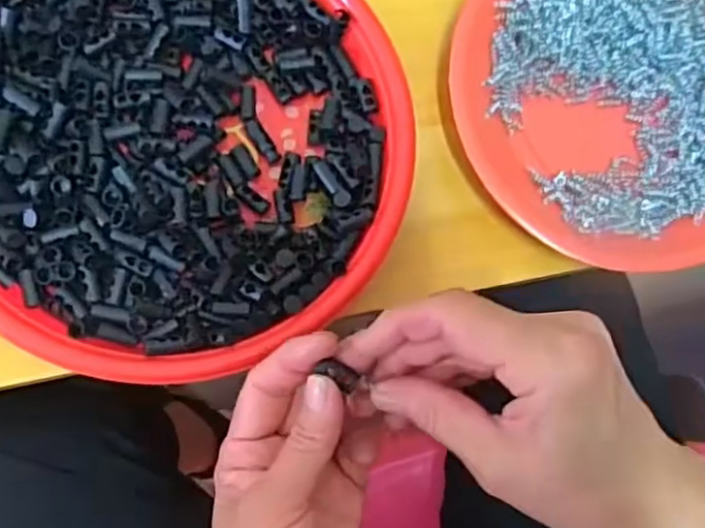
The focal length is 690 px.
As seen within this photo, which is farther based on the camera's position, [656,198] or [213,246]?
[656,198]

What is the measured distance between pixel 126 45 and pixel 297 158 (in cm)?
10.6

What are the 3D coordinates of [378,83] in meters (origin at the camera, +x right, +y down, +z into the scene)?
(0.014, -0.094, 0.373)

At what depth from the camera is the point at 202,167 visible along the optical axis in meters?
0.366

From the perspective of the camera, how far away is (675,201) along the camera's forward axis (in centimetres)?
38.4

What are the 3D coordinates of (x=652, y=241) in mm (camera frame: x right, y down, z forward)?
(162, -11, 370)

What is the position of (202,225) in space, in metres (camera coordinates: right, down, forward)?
(-0.075, -0.019, 0.353)

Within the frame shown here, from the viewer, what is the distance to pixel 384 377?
0.286m

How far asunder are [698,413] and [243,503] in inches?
20.76

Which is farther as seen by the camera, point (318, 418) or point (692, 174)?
point (692, 174)

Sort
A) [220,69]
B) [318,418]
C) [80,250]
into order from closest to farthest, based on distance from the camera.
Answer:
[318,418] < [80,250] < [220,69]

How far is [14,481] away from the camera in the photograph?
0.390m

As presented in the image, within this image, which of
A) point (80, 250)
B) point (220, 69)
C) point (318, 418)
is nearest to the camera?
point (318, 418)

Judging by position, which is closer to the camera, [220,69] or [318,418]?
[318,418]

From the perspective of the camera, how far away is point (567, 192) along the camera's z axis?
38.2cm

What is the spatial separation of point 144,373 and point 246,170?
0.116m

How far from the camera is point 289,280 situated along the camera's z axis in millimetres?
346

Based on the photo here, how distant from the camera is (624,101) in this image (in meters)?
0.399

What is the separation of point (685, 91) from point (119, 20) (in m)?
0.310

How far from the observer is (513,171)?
0.382 metres

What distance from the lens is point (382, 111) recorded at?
0.371 metres

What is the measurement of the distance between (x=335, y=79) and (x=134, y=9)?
108mm

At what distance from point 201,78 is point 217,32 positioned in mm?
25
